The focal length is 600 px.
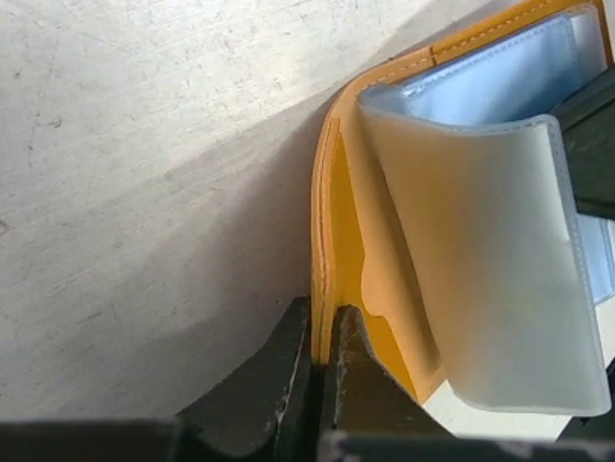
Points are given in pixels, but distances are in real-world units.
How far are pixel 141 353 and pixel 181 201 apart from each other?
3.2 centimetres

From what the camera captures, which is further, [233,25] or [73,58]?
[233,25]

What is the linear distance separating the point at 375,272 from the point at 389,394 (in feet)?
0.24

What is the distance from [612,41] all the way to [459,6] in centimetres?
11.9

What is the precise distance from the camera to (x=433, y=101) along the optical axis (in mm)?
148

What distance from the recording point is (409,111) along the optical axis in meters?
0.14

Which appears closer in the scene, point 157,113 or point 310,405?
point 310,405

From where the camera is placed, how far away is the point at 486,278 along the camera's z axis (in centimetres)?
13.2

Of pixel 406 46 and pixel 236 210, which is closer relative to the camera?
pixel 236 210

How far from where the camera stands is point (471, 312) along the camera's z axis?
0.456ft

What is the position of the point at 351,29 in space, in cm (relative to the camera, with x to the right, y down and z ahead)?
(1.1, -5.1, 15.4)

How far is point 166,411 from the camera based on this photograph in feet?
0.43

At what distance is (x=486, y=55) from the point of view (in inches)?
6.00

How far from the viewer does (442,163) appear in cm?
12.9

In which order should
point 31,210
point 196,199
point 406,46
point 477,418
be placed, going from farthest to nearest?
point 477,418 > point 406,46 > point 196,199 > point 31,210

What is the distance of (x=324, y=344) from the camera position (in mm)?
113

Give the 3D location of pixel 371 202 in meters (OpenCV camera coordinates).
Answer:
(0.017, -0.007, 0.156)

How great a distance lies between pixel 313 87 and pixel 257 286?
0.165 feet

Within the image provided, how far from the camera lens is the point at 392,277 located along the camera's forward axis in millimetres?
162

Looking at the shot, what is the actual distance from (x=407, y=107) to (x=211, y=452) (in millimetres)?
118

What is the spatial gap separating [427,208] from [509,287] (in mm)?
26

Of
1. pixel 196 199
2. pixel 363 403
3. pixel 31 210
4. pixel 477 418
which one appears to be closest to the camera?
pixel 363 403

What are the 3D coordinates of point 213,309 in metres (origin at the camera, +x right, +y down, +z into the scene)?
(-0.021, 0.018, 0.135)
